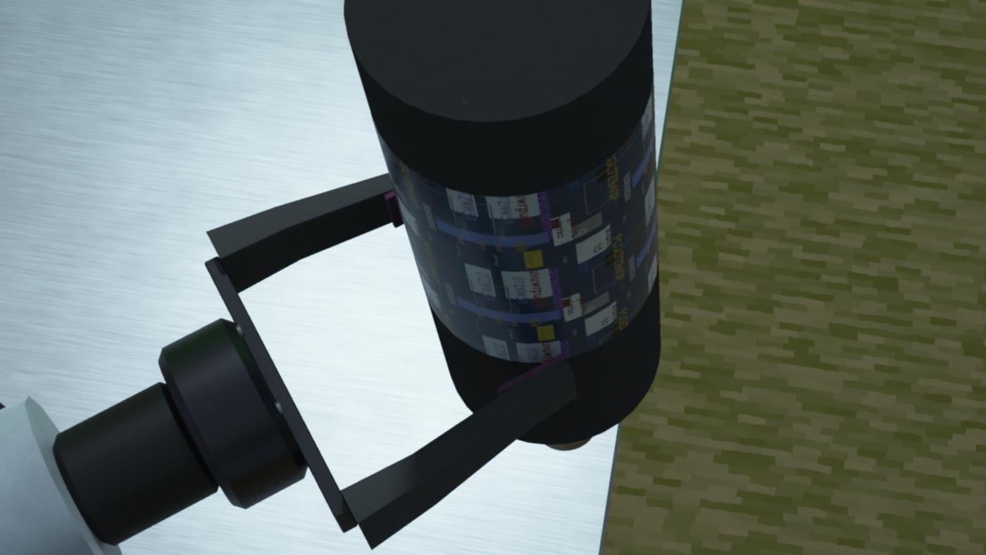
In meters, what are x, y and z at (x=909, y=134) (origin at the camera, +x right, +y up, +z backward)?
(0.527, 0.180, -2.063)

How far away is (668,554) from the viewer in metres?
1.77

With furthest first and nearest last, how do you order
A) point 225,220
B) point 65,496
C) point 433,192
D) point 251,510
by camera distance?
point 225,220
point 251,510
point 65,496
point 433,192

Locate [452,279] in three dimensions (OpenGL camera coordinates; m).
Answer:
(-0.013, -0.001, -0.541)

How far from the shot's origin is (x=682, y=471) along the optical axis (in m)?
1.82

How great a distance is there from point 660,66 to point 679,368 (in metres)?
0.89

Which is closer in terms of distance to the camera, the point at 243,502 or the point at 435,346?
the point at 243,502

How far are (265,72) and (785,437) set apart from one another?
988 millimetres

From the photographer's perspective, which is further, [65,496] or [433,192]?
[65,496]

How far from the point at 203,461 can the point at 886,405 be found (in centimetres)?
141.5

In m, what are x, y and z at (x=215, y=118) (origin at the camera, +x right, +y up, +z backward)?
(-0.173, 0.099, -1.017)

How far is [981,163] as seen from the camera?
2.04 meters

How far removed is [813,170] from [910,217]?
13.2 centimetres

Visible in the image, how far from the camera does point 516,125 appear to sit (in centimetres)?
44.6

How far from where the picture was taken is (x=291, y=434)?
56.1cm

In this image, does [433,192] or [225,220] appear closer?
[433,192]

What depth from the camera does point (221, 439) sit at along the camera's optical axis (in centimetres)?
55.1

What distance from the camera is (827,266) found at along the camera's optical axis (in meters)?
1.96

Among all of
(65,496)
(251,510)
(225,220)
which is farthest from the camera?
(225,220)

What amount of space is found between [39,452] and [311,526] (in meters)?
0.35

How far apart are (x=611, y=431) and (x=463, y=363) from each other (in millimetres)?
310

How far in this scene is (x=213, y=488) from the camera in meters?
0.57

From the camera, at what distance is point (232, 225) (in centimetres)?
60.5
